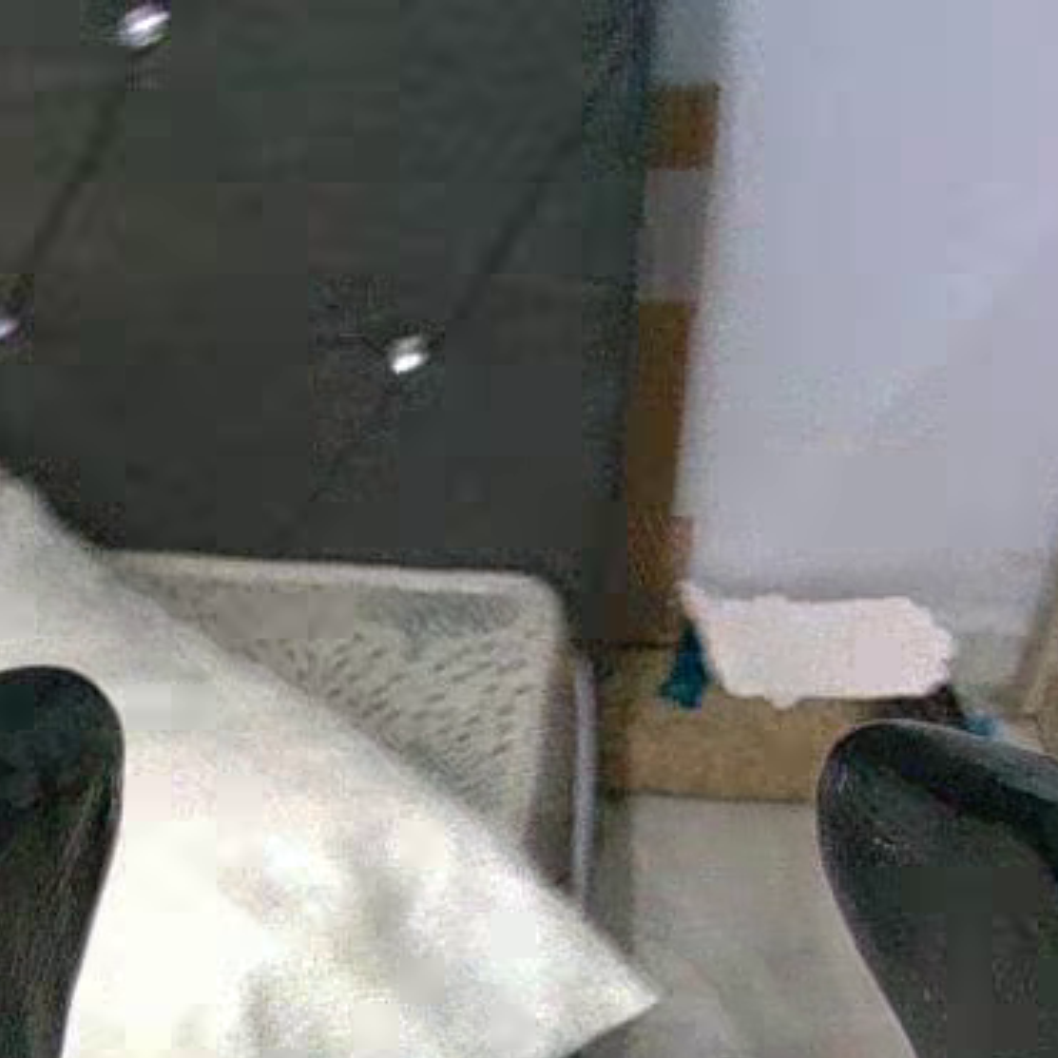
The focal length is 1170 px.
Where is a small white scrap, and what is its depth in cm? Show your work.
Location: (777, 648)
Opposite edges: (702, 644), (950, 657)
Size in pixels = sqrt((950 - 702)^2 + (657 - 644)^2) = 248 px
Real size: about 24.0 cm
Distance from the camera = focal length * real size / size in pixels = 1170 * 24.0 / 248 = 113.2 cm
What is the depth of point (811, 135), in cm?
95.8
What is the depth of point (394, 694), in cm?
70.5
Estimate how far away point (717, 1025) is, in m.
0.968
